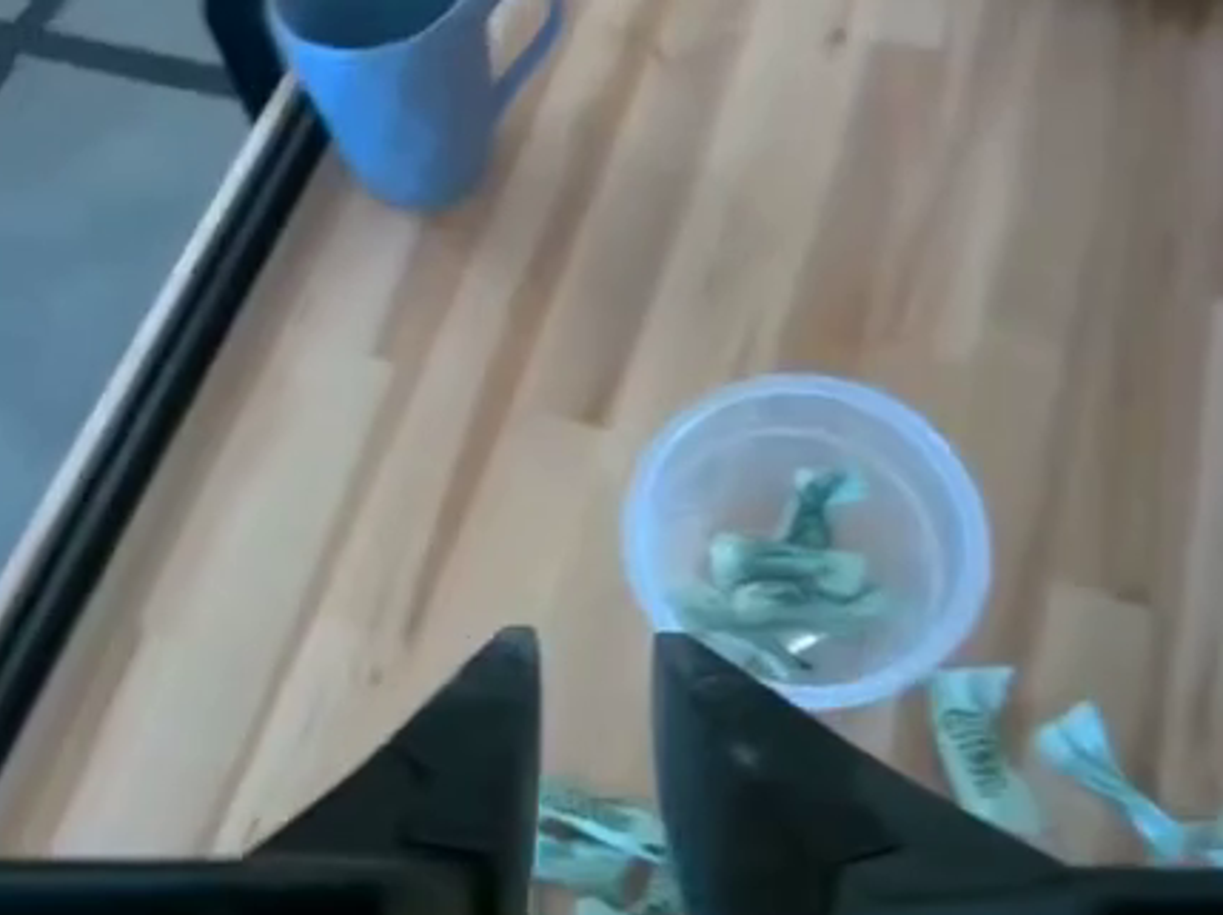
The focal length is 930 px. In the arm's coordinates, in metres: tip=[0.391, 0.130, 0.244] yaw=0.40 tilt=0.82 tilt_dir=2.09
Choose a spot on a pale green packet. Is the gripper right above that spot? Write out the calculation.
Pale green packet: at (967, 688)
Going straight down, the gripper lands at: (647, 883)
Gap right in the image ≈ 0.120 m
Gap up in the image ≈ 0.065 m
Image right, in the arm's axes = (cos(yaw), sin(yaw)) = (cos(0.40), sin(0.40)) = (0.921, 0.389)
Image up, in the arm's axes = (-sin(yaw), cos(yaw)) = (-0.389, 0.921)
Move = gap right × image right + gap up × image up = 0.120 × (0.921, 0.389) + 0.065 × (-0.389, 0.921) = (0.085, 0.107) m
Goal = tip + move = (0.391, 0.130) + (0.085, 0.107) = (0.476, 0.237) m
Length of the move = √(0.085² + 0.107²) = 0.137 m
Lined up (within 0.02 m)? 0.137 ≥ 0.02, so no
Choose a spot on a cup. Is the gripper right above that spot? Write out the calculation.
Cup: at (386, 58)
Going straight down, the gripper lands at: (647, 883)
Gap right in the image ≈ -0.079 m
Gap up in the image ≈ 0.288 m
Image right, in the arm's axes = (cos(yaw), sin(yaw)) = (cos(0.40), sin(0.40)) = (0.921, 0.389)
Image up, in the arm's axes = (-sin(yaw), cos(yaw)) = (-0.389, 0.921)
Move = gap right × image right + gap up × image up = -0.079 × (0.921, 0.389) + 0.288 × (-0.389, 0.921) = (-0.185, 0.235) m
Goal = tip + move = (0.391, 0.130) + (-0.185, 0.235) = (0.206, 0.365) m
Length of the move = √((-0.185)² + 0.235²) = 0.299 m
Lined up (within 0.02 m)? 0.299 ≥ 0.02, so no
